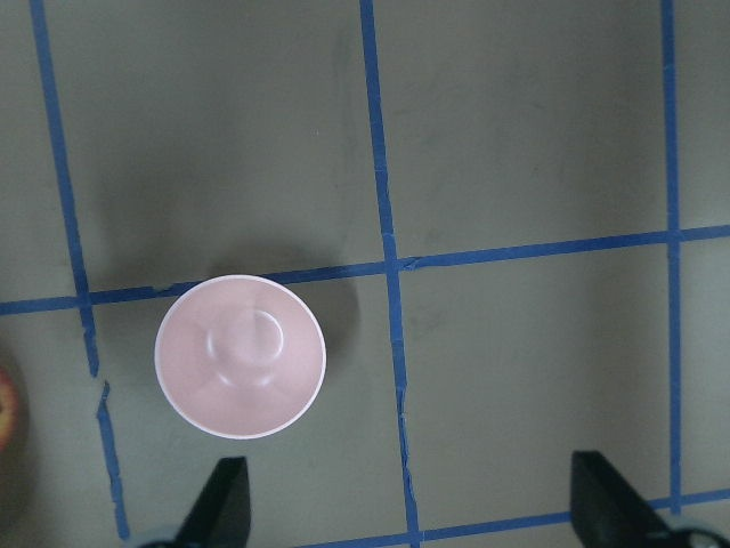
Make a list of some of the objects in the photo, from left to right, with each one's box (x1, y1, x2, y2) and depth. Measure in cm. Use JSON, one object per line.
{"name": "orange round object", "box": [0, 368, 19, 452], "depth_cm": 42.4}
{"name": "pink bowl", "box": [155, 275, 326, 440], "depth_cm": 42.4}

